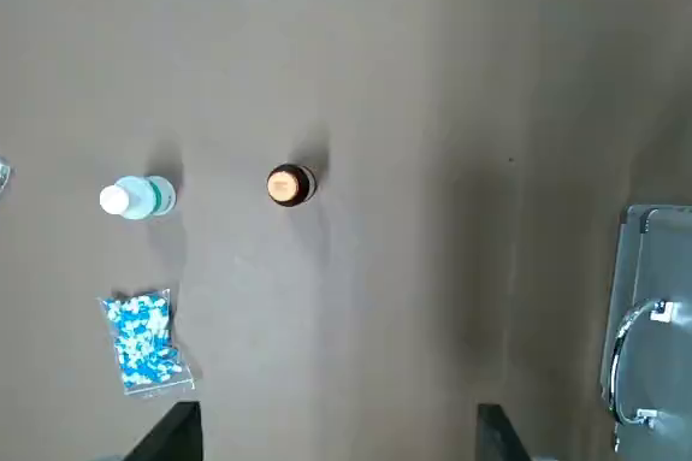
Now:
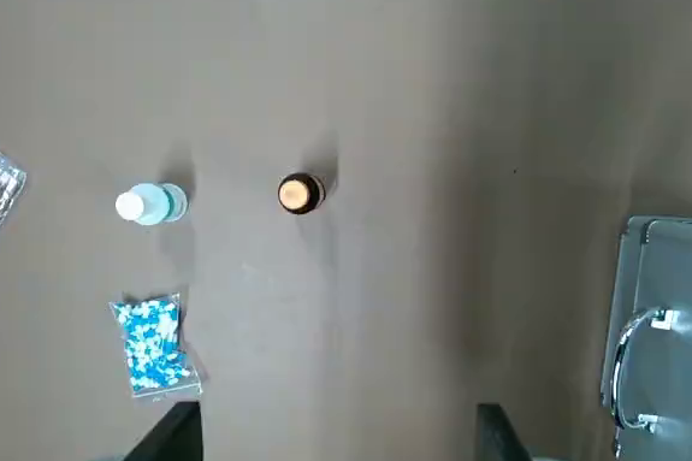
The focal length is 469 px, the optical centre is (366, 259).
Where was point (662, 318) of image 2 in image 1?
[662, 310]
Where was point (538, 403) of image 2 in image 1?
[536, 397]
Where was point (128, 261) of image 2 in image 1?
[116, 257]
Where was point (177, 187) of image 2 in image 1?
[164, 179]
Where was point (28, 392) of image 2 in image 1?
[18, 391]
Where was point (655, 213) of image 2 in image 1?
[655, 202]
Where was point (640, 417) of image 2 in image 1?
[639, 411]
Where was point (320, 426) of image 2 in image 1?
[315, 422]
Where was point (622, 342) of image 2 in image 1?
[620, 335]
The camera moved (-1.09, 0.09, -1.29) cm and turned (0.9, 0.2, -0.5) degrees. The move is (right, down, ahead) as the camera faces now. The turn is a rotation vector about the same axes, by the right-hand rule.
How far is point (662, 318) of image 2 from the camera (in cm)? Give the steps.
Match in image 1: (662, 310)
Lens distortion: small
Without the rotation = (662, 310) rotated by (-0.9, -0.2, 0.5) degrees = (660, 320)
Parallax in x = 660 - 662 = -2 px, too small to triangulate
Estimated depth ≈ 39.6 cm
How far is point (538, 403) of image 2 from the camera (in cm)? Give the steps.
Match in image 1: (536, 397)
Lens distortion: small
Without the rotation = (536, 397) rotated by (-0.9, -0.2, 0.5) degrees = (534, 406)
Parallax in x = 534 - 538 = -4 px, too small to triangulate
Estimated depth ≈ 60.7 cm
